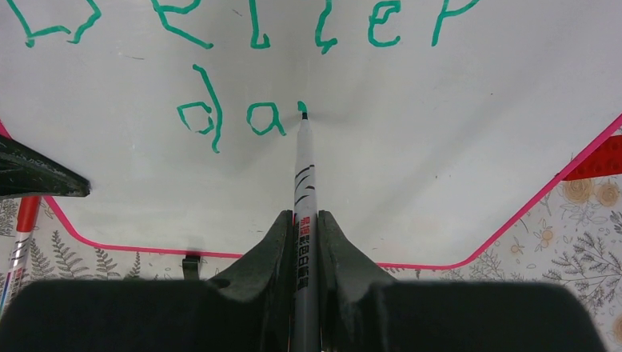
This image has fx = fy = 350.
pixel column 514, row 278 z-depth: 378 mm
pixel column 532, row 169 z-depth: 224 mm
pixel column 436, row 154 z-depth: 212 mm
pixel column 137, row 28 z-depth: 149 mm
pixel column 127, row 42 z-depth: 154 mm
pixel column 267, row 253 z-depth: 97 mm
